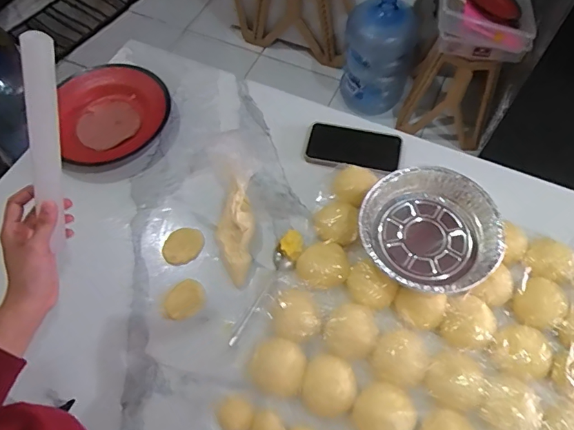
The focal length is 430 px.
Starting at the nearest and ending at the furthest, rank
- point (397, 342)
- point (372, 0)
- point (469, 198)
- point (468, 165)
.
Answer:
point (397, 342)
point (469, 198)
point (468, 165)
point (372, 0)

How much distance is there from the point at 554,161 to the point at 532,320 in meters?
1.202

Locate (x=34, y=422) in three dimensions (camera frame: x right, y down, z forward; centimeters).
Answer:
(-16.8, 13.8, 28.8)

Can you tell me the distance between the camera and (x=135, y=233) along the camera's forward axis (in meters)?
0.639

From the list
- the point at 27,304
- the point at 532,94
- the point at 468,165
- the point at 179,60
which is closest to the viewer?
the point at 27,304

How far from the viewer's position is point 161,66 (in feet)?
2.653

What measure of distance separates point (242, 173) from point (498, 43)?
3.865 ft

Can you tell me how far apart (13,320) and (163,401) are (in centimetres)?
20.4

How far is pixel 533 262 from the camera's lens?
22.80 inches

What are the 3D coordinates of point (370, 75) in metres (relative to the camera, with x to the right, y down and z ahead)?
(0.322, -0.541, 1.684)

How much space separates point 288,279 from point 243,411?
6.58 inches

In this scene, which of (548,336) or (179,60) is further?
(179,60)

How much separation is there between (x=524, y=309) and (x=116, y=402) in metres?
0.521

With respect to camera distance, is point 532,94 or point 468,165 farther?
point 532,94

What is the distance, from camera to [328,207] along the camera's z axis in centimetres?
62.5

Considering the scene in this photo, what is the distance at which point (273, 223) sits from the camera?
2.141ft

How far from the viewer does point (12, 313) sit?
417 millimetres

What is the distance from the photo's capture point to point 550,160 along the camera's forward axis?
151.8cm

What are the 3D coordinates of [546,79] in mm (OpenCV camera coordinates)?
(790, -413, 1325)

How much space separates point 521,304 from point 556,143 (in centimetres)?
116.8

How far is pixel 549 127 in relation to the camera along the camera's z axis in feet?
4.759

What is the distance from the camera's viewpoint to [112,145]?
728 millimetres

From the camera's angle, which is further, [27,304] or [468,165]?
[468,165]
